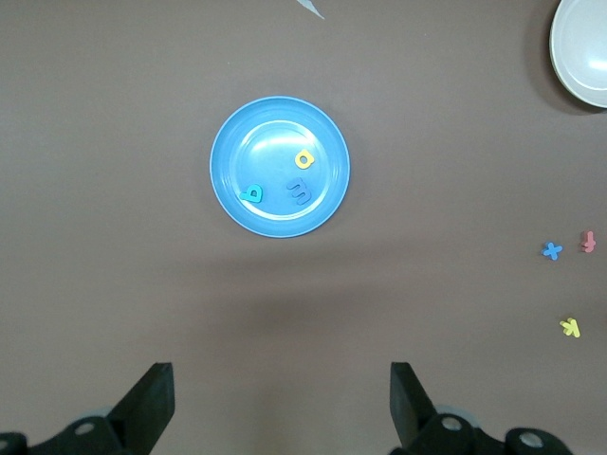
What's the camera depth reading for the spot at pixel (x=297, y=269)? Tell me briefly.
About 56.8 cm from the camera.
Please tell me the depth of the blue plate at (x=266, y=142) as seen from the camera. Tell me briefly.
Approximately 53.2 cm.
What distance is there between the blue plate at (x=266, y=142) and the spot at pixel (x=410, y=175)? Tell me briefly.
Around 21.9 cm.
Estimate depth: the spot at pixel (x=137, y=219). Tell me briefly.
I'd say 55.0 cm.
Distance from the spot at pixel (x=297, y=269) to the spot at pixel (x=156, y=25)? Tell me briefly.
Close to 40.2 cm.
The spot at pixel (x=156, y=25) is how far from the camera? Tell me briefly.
Around 50.8 cm.
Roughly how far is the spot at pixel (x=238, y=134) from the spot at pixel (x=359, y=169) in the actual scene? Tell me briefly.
I get 18.4 cm.
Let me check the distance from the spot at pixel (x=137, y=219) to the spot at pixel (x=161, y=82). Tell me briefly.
~20.2 cm
